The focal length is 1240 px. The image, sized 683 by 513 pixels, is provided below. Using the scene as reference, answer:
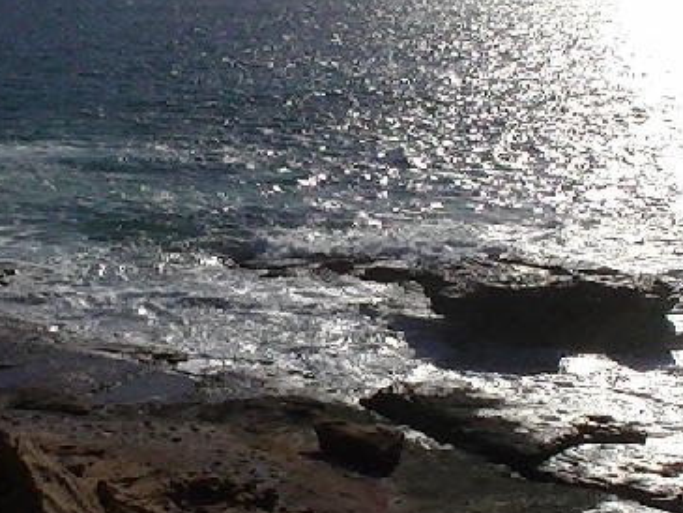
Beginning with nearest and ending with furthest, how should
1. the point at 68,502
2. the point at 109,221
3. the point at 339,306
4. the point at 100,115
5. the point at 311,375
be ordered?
the point at 68,502 < the point at 311,375 < the point at 339,306 < the point at 109,221 < the point at 100,115

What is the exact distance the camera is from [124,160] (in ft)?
171

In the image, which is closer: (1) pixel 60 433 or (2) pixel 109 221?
(1) pixel 60 433

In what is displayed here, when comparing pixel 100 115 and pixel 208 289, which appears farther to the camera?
pixel 100 115

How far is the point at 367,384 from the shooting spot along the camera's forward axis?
85.8ft

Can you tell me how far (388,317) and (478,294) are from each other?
2349mm

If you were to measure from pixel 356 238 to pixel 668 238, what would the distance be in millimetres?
10580

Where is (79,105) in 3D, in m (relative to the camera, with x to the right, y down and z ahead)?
(-14.71, -8.45, 68.97)

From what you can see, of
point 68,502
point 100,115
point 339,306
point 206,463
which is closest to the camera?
point 68,502

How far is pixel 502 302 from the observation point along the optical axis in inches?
1163

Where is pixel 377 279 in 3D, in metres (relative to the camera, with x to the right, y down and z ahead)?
(0.96, 0.63, 33.95)

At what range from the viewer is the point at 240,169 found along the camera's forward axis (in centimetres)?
5110

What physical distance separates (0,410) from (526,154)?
38571 millimetres

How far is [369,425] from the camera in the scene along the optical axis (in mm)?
22741

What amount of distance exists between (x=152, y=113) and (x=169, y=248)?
104 ft

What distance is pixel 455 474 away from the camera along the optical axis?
21.6 metres

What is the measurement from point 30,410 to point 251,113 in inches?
1876

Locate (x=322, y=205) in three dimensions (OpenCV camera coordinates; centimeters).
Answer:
(-68, -185, 4448)

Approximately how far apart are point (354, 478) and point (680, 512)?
17.4ft

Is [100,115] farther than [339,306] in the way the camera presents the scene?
Yes

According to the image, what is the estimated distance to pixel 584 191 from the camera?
48.8 meters

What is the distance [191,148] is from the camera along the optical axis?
55989mm

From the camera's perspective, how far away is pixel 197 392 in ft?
82.3
